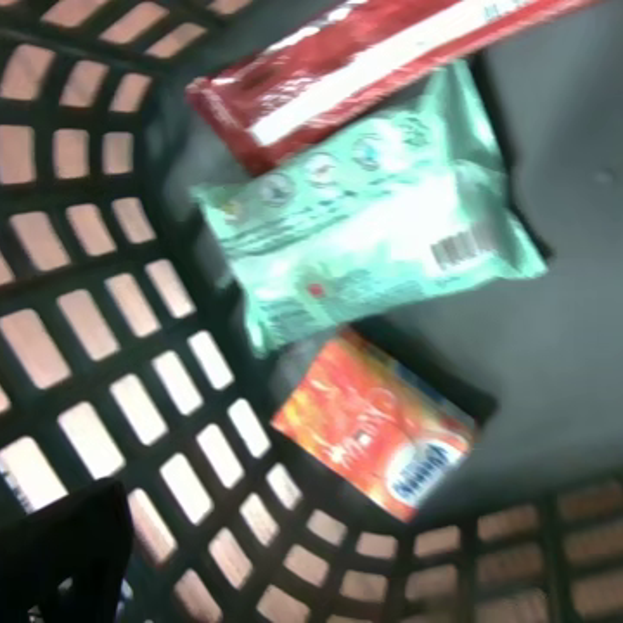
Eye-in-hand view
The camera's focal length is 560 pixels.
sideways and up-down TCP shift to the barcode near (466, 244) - Right by 2.6 centimetres and up by 0.4 centimetres.
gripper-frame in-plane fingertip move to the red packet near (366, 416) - Left by 1.2 centimetres and down by 6.8 centimetres.
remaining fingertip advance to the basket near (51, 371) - 8.3 centimetres.
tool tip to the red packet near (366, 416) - 13.7 centimetres.
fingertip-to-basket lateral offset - Left by 11.1 centimetres.
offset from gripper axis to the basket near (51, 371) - Left by 11.1 centimetres and down by 2.5 centimetres.
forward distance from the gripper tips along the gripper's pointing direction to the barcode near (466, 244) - 12.3 centimetres.
